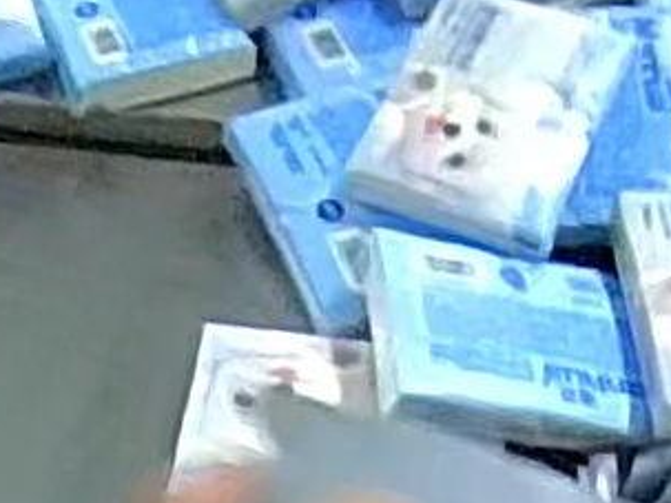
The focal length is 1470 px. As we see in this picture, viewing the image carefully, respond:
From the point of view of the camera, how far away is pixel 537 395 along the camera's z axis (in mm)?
531

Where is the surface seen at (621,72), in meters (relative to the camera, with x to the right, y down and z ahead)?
(0.119, -0.076, 0.637)

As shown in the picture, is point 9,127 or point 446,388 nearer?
point 446,388

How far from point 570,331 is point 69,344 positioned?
0.201 m

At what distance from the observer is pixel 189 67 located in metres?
0.672

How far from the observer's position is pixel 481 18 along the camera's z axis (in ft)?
2.097

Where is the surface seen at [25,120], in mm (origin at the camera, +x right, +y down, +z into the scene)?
(-148, -63, 693)

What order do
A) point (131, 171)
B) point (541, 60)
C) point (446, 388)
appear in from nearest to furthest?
point (446, 388), point (541, 60), point (131, 171)

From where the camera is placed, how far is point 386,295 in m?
0.547

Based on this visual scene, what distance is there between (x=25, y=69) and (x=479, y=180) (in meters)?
0.229

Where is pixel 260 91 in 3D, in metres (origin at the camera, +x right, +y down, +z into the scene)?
(-0.035, -0.074, 0.680)

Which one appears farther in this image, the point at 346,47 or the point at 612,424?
the point at 346,47

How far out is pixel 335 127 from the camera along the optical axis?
63.6cm

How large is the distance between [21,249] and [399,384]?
0.713 feet

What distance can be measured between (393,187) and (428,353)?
93 mm

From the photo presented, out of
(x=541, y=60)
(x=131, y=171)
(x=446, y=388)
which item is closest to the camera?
(x=446, y=388)

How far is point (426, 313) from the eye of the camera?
1.776 feet

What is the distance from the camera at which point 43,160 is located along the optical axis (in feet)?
2.283

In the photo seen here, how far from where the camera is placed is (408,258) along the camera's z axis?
0.562 m

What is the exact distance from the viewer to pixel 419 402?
515 millimetres

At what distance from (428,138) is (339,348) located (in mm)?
98

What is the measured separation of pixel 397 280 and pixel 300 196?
81mm
